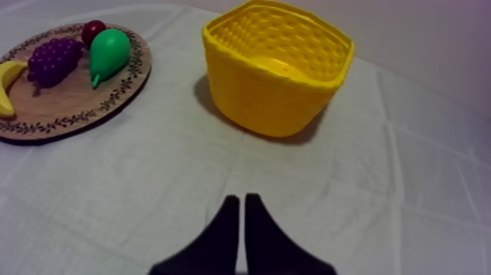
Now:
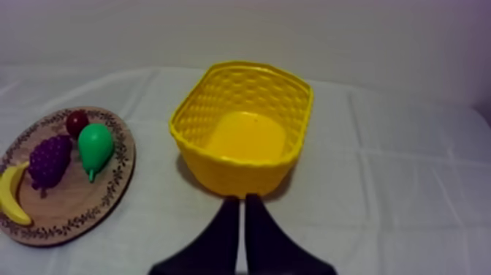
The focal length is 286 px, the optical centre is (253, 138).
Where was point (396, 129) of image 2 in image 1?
[422, 116]
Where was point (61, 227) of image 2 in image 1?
[46, 125]
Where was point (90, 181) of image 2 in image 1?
[93, 87]
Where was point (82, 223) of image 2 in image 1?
[71, 123]
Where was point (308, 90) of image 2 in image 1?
[349, 43]
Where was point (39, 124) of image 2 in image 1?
[52, 32]
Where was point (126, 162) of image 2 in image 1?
[139, 75]
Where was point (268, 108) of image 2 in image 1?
[300, 60]
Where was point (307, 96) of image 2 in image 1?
[346, 50]
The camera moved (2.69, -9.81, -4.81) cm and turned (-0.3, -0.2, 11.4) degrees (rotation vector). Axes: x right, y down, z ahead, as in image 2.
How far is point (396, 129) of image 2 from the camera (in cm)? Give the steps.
In image 1: (422, 116)
Lens distortion: too large to triangulate
Depth by eye ≈ 56.1 cm
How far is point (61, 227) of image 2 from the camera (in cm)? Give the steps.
In image 1: (46, 125)
Lens distortion: too large to triangulate
Depth by eye ≈ 33.4 cm
